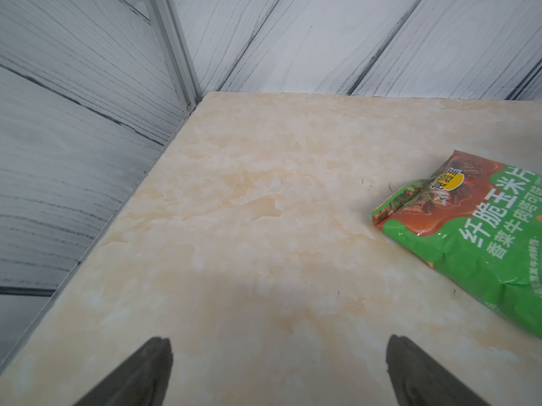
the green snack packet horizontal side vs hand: right
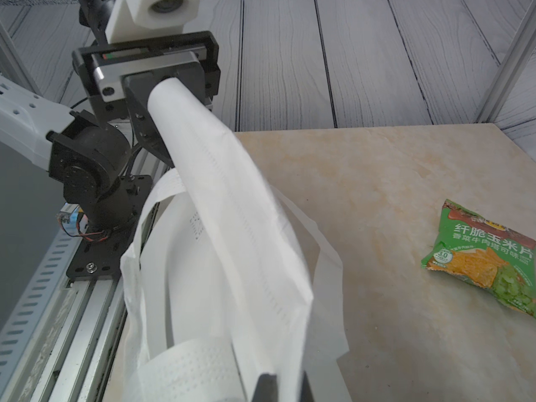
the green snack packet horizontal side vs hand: right
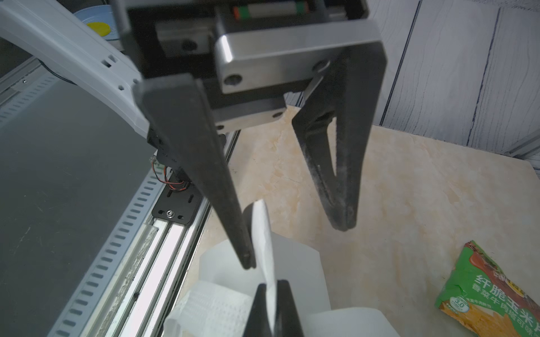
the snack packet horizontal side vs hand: right
